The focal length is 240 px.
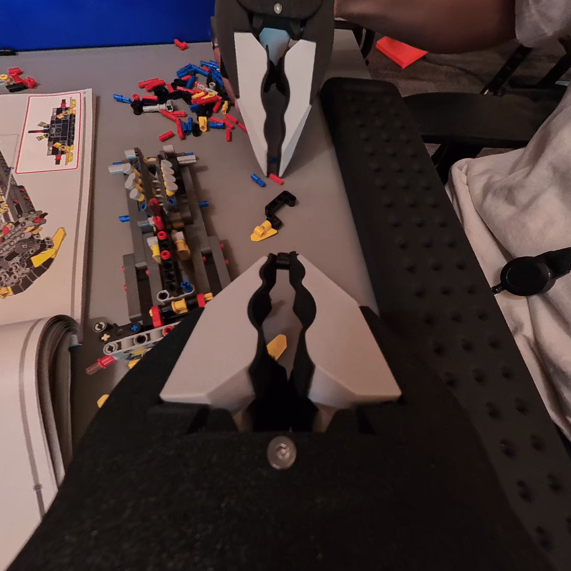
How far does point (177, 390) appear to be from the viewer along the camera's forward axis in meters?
0.065

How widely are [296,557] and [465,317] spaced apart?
0.200 m

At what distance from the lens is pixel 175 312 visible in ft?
0.511

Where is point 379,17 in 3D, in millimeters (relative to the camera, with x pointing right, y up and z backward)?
(92, 261, -233)

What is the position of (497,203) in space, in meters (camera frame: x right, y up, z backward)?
(0.211, 0.081, -0.239)

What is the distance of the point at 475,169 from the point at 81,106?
0.449m

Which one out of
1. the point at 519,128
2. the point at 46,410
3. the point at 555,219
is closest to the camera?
the point at 46,410

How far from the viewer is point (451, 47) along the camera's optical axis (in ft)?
0.845

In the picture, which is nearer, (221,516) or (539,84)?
(221,516)

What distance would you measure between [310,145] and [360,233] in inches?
4.90

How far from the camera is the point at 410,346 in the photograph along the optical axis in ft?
0.564

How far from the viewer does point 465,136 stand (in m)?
0.332

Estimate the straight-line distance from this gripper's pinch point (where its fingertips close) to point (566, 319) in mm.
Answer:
218

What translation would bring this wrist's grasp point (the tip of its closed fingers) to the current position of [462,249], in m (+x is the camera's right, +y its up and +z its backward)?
(0.153, 0.016, -0.055)

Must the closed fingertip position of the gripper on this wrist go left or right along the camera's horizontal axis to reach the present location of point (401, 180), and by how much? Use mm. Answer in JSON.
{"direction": "right", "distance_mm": 113}

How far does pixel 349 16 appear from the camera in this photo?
0.236 metres

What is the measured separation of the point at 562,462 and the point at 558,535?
39 mm

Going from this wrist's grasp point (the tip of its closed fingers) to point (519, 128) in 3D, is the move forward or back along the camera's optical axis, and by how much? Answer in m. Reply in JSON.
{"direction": "forward", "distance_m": 0.195}

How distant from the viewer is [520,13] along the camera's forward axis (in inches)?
8.98

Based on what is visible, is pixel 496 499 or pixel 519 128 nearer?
pixel 496 499

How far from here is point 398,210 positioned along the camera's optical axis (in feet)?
0.711

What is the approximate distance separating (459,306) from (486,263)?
0.278ft

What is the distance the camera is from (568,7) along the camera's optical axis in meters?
0.217

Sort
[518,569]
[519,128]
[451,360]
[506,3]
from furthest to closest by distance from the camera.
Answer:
[519,128] → [506,3] → [451,360] → [518,569]

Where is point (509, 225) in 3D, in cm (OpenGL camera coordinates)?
(20.8, 5.6, -22.3)

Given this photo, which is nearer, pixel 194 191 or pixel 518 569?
pixel 518 569

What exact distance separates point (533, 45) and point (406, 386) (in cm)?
39.5
